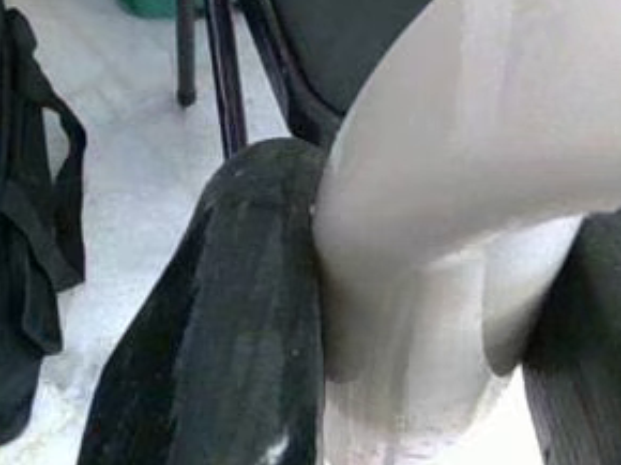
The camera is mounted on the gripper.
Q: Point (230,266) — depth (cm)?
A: approximately 6.7 centimetres
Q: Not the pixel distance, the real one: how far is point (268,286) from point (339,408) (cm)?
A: approximately 2.9 centimetres
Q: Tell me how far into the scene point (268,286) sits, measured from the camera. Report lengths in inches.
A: approximately 2.6 inches
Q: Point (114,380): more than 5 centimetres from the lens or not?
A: yes
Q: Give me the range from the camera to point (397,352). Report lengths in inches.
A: approximately 3.0 inches
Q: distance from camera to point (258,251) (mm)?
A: approximately 68 millimetres
